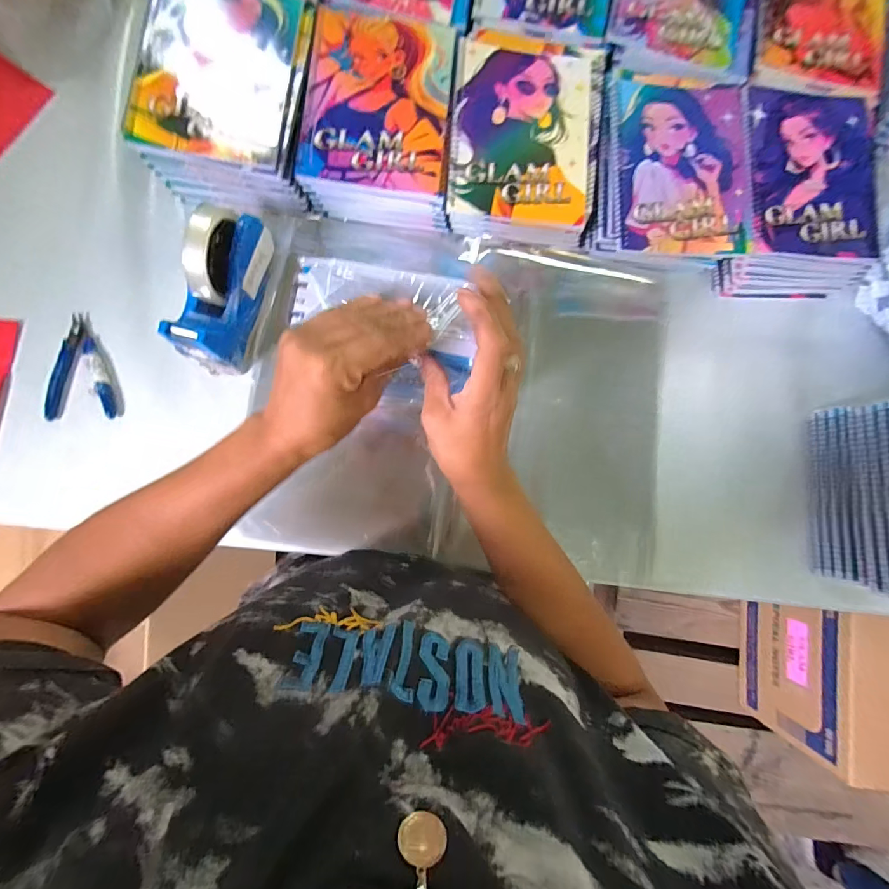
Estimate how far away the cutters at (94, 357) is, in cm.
46.3
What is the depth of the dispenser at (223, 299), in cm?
43.3
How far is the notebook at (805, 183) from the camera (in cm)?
46.3
